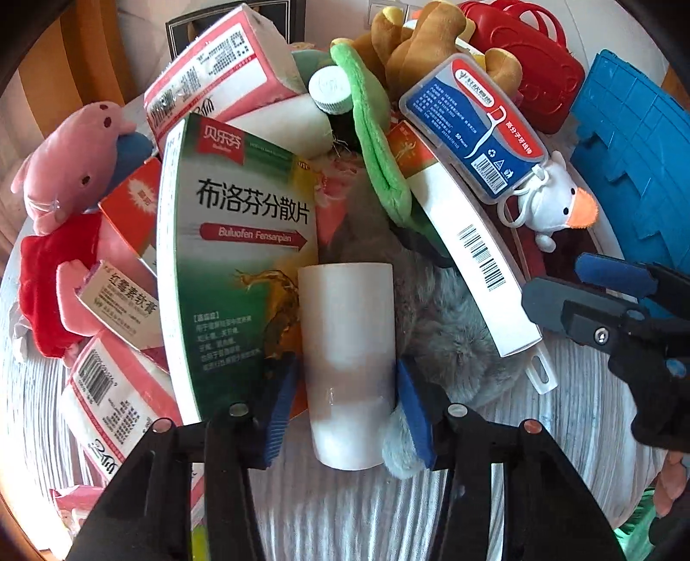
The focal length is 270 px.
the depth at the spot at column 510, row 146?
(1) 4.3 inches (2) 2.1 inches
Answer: (1)
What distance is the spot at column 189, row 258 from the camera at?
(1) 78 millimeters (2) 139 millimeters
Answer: (1)
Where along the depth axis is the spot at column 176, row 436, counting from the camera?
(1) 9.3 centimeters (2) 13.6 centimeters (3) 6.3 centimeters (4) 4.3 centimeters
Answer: (3)
